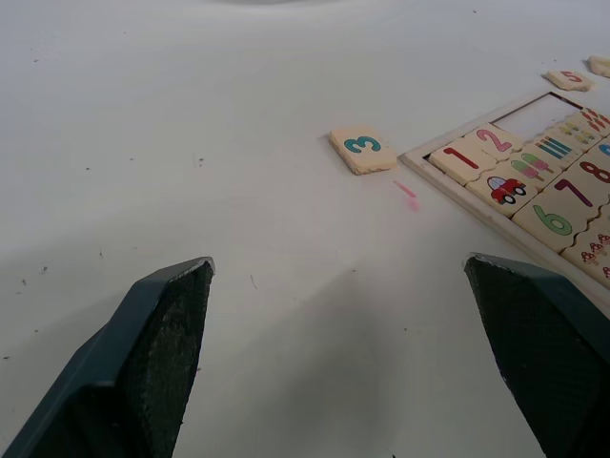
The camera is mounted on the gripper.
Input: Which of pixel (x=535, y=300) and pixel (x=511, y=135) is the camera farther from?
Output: pixel (x=511, y=135)
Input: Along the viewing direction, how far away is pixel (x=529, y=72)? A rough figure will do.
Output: 338 mm
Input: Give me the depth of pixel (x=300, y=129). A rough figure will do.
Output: 213 mm
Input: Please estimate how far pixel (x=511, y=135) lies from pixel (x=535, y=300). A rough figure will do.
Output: 202 mm
